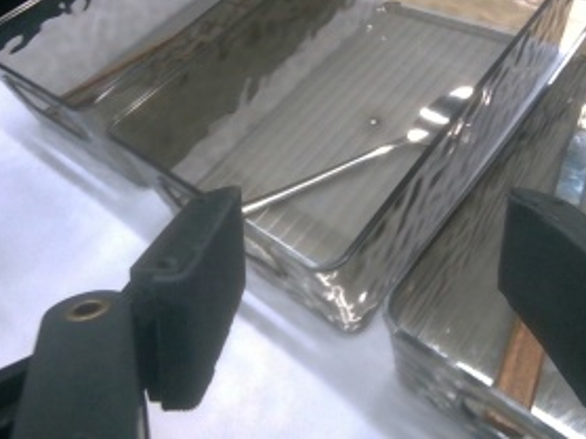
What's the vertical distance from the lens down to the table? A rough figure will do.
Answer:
It's 23 cm up.
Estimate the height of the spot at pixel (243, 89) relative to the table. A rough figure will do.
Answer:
It's 3 cm up.
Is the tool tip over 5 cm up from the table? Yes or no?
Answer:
Yes
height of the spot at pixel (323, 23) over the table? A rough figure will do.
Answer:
Its height is 2 cm.
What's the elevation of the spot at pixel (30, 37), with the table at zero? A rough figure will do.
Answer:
Its height is 6 cm.
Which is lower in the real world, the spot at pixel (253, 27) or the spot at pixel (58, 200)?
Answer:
The spot at pixel (58, 200) is lower.
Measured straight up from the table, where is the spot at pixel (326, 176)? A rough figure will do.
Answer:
Its height is 0 cm.
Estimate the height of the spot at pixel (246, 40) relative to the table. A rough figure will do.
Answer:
Its height is 6 cm.
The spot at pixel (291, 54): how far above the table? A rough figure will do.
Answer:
Its height is 2 cm.
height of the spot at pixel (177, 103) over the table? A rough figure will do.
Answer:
Its height is 6 cm.
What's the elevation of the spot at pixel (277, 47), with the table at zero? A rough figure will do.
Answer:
It's 4 cm up.
